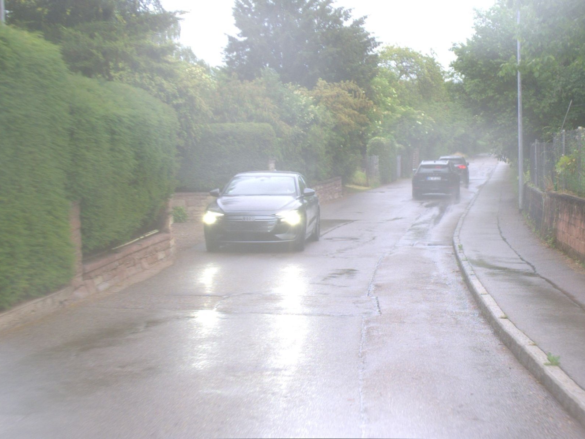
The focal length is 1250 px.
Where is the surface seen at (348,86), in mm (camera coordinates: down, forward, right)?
(-4575, 43545, 1937)

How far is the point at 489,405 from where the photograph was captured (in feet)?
28.7

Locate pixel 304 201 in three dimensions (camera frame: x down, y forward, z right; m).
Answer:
(-0.33, 23.58, 0.23)

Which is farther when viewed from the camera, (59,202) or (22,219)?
(59,202)

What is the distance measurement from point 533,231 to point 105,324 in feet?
50.3

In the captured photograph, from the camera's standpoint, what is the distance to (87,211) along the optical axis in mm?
14704

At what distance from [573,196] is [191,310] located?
29.5ft

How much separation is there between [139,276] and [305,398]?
30.3 ft

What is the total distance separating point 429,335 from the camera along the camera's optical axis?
12.5 metres

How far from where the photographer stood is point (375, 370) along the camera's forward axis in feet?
34.3

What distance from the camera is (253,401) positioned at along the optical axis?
8.86m

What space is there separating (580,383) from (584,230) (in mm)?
10642

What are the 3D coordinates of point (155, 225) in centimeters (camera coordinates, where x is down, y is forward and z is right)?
(9, 1979, -215)

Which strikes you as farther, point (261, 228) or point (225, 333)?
point (261, 228)

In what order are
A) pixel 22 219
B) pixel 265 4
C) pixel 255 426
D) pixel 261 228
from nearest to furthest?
pixel 255 426 < pixel 22 219 < pixel 261 228 < pixel 265 4

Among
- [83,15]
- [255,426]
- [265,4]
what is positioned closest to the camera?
[255,426]

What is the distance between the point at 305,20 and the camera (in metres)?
45.1

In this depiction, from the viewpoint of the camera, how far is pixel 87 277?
1455 cm

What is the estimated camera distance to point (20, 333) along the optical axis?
11921 mm

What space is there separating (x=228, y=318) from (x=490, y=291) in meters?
3.61

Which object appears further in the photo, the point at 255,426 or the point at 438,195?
the point at 438,195

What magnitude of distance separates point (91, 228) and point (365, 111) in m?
30.3

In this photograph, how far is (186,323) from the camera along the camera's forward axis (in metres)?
12.9
